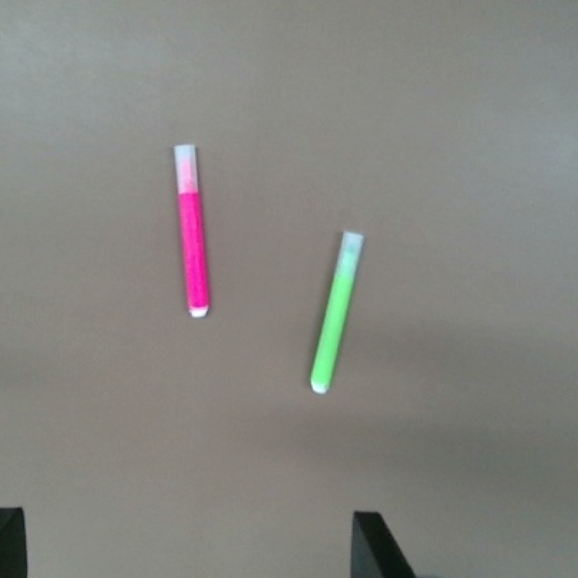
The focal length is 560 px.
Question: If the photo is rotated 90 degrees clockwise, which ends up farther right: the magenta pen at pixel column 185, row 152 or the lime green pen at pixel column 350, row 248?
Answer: the magenta pen

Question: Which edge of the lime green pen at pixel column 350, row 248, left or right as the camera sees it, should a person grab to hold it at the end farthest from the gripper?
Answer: right

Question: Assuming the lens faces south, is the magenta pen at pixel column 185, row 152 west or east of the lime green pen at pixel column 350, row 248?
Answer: east

